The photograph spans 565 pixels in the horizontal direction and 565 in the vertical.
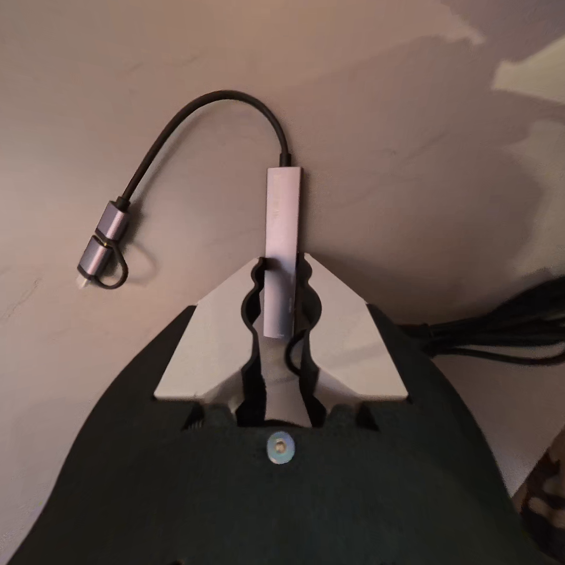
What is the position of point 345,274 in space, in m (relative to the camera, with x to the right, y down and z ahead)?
(0.042, -0.006, 0.156)

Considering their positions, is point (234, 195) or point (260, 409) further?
point (260, 409)

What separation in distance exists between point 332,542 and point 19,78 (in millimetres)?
247

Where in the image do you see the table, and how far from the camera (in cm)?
(397,153), 14.3 cm

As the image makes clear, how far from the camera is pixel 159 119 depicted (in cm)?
14.1

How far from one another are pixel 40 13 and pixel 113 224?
11.9cm

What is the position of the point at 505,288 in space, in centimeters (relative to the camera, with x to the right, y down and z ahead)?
(14.7, 0.4, 15.6)

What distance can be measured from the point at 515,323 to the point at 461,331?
0.109 feet

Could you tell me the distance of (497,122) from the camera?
5.46 inches

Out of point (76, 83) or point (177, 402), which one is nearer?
point (177, 402)

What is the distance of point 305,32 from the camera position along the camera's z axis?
13.2 centimetres

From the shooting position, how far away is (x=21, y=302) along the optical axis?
162 mm

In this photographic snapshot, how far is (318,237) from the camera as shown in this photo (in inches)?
6.00

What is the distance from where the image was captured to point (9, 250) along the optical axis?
155 millimetres

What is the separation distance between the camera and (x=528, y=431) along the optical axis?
174mm

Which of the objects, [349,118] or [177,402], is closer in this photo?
[177,402]

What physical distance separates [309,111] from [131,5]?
0.112m

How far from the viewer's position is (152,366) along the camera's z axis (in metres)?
0.070
